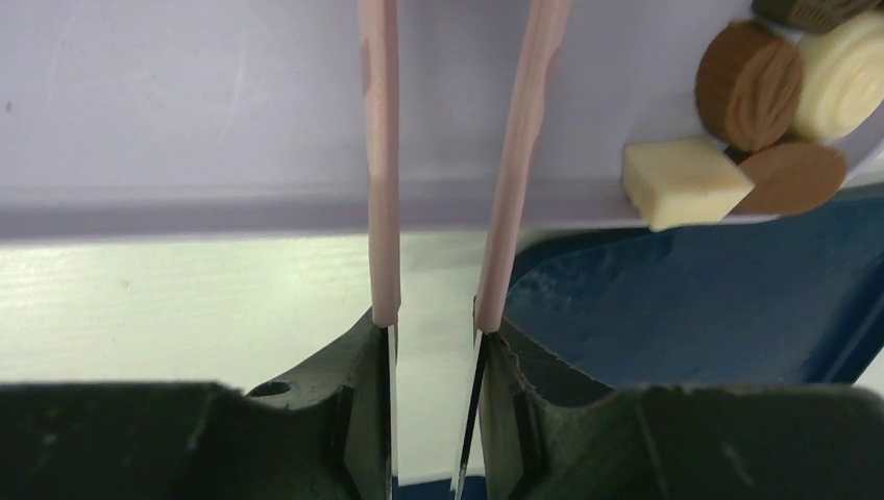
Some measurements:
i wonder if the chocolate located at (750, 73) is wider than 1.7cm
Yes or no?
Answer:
yes
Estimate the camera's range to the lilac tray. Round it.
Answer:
approximately 12cm
